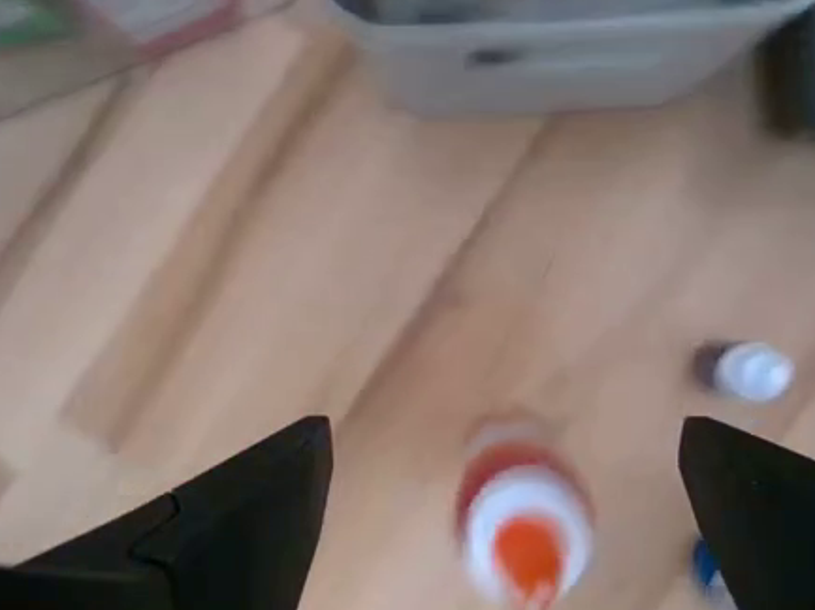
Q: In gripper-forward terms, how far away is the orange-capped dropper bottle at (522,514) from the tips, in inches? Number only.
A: 0.7
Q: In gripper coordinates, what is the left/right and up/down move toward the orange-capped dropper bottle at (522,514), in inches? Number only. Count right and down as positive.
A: [0.2, 1.1]
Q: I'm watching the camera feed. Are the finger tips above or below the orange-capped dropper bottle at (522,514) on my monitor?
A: above
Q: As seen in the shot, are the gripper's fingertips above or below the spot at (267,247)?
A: below
